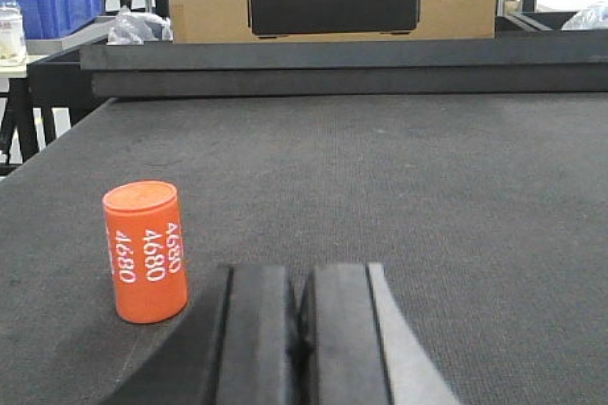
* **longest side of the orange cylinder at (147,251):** 3 inches
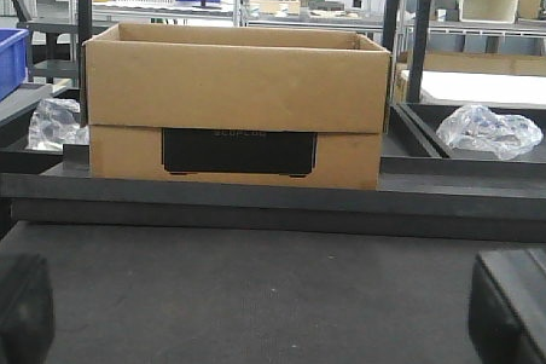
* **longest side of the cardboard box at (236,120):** 17 inches
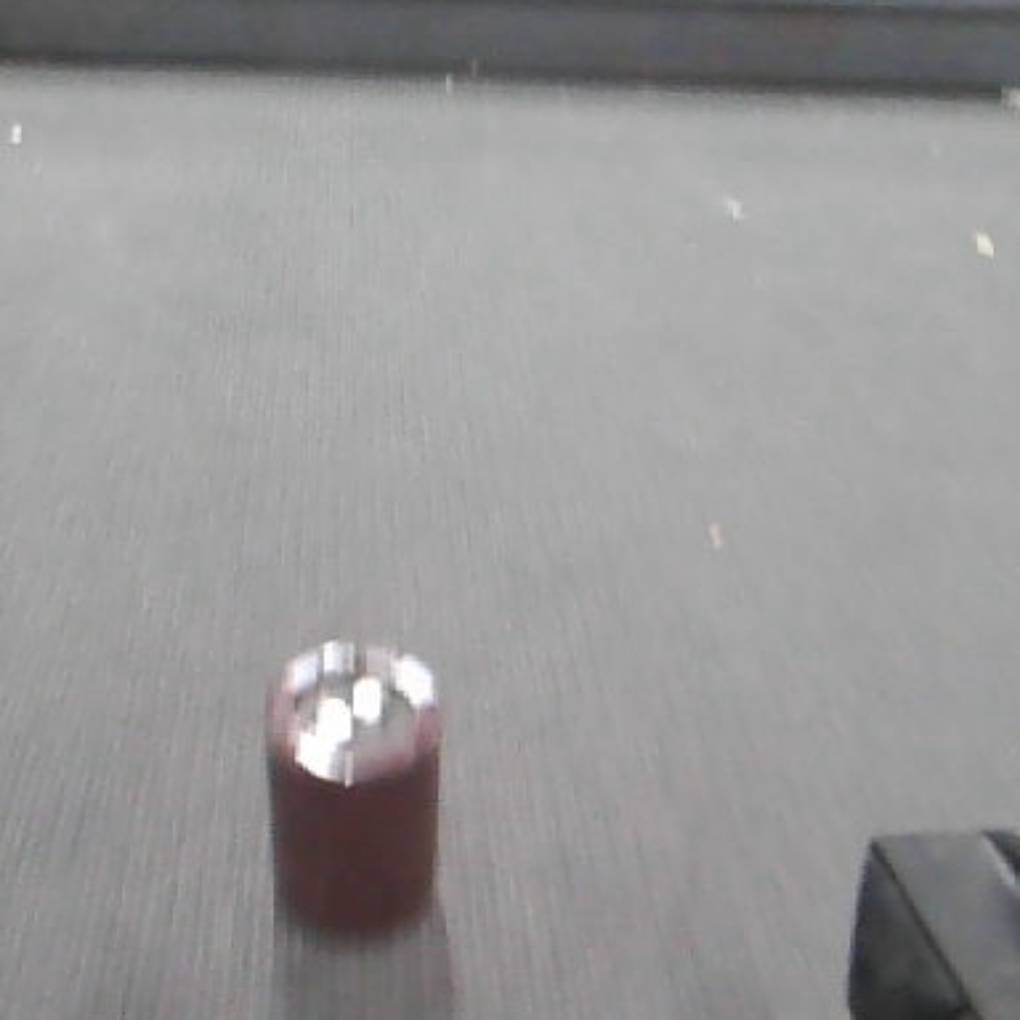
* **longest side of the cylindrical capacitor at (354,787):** 2 inches
